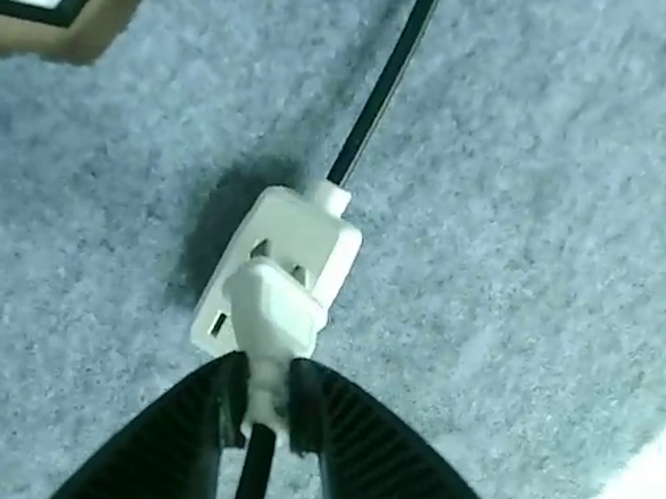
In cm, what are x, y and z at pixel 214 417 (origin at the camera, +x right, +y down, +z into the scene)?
(-2.1, 3.0, 10.6)

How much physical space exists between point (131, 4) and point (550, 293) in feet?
0.515

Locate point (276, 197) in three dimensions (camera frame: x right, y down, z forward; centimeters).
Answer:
(-1.5, -1.4, 15.8)

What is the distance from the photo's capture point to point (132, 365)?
17.6 cm

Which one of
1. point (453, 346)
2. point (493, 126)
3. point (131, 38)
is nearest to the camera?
point (131, 38)

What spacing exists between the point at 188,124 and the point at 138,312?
5.6 cm

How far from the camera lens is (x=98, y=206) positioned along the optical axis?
15.7 centimetres

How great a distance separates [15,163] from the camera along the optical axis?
0.485 feet

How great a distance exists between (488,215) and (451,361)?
5.3 cm

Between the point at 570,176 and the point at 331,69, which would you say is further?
the point at 570,176

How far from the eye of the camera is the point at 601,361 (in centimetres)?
22.5

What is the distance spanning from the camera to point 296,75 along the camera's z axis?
15.9 centimetres

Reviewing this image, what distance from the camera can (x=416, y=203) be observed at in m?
0.181

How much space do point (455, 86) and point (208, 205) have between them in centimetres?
7.8

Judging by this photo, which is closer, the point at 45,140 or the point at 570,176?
the point at 45,140

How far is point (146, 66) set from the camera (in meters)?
0.148

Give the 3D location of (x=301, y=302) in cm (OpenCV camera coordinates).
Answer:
(-0.7, 1.3, 14.3)

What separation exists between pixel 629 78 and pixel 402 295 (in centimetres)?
9.4

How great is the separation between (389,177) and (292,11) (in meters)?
0.053

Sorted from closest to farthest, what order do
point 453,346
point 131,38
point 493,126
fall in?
point 131,38 → point 493,126 → point 453,346

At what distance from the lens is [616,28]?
177mm

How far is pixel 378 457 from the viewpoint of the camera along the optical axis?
3.79 inches

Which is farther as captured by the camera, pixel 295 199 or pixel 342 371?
pixel 342 371
